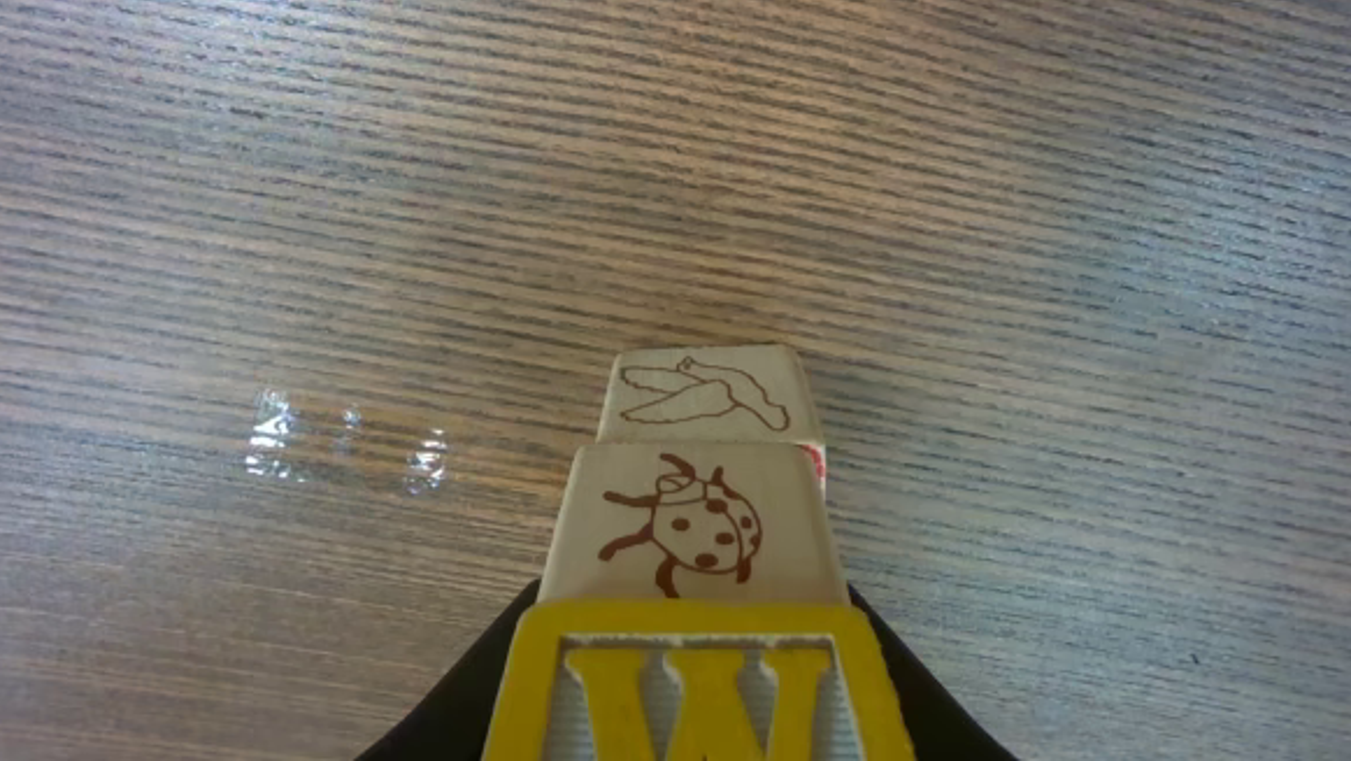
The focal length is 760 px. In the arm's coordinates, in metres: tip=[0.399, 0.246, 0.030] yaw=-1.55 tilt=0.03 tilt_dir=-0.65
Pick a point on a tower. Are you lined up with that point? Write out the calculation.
Tower: pixel (701, 482)
Spot straight below the gripper: (688, 452)
Gap right in the picture ≈ 0.000 m
Gap up in the picture ≈ 0.022 m, after correcting for the viewing angle (in raw pixels, the point is below the landing spot)
Picture right, in the arm's axes = (cos(yaw), sin(yaw)) = (cos(-1.55), sin(-1.55)) = (0.021, -1.000)
Picture up, in the arm's axes = (-sin(yaw), cos(yaw)) = (1.000, 0.021)
Move = gap right * picture right + gap up * picture up = 0.000 * (0.021, -1.000) + 0.022 * (1.000, 0.021) = (0.022, 0.000) m
Goal = tip + move = (0.399, 0.246) + (0.022, 0.000) = (0.421, 0.246) m
Length of the move = sqrt(0.022^2 + 0.000^2) = 0.022 m
Lined up (within 0.02 m)? 0.022 >= 0.02, so no
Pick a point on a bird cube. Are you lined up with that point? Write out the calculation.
Bird cube: pixel (705, 392)
Spot straight below the gripper: (688, 452)
Gap right in the picture ≈ 0.002 m
Gap up in the picture ≈ 0.021 m
Picture right, in the arm's axes = (cos(yaw), sin(yaw)) = (cos(-1.55), sin(-1.55)) = (0.021, -1.000)
Picture up, in the arm's axes = (-sin(yaw), cos(yaw)) = (1.000, 0.021)
Move = gap right * picture right + gap up * picture up = 0.002 * (0.021, -1.000) + 0.021 * (1.000, 0.021) = (0.021, -0.002) m
Goal = tip + move = (0.399, 0.246) + (0.021, -0.002) = (0.420, 0.244) m
Length of the move = sqrt(0.021^2 + (-0.002)^2) = 0.021 m
Lined up (within 0.02 m)? 0.021 >= 0.02, so no
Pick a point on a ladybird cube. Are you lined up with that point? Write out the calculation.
Ladybird cube: pixel (698, 541)
Spot straight below the gripper: (688, 452)
Gap right in the picture ≈ 0.000 m
Gap up in the picture ≈ 0.022 m, after correcting for the viewing angle (in raw pixels, the point is below the landing spot)
Picture right, in the arm's axes = (cos(yaw), sin(yaw)) = (cos(-1.55), sin(-1.55)) = (0.021, -1.000)
Picture up, in the arm's axes = (-sin(yaw), cos(yaw)) = (1.000, 0.021)
Move = gap right * picture right + gap up * picture up = 0.000 * (0.021, -1.000) + 0.022 * (1.000, 0.021) = (0.022, 0.000) m
Goal = tip + move = (0.399, 0.246) + (0.022, 0.000) = (0.421, 0.246) m
Length of the move = sqrt(0.022^2 + 0.000^2) = 0.022 m
Lined up (within 0.02 m)? 0.022 >= 0.02, so no
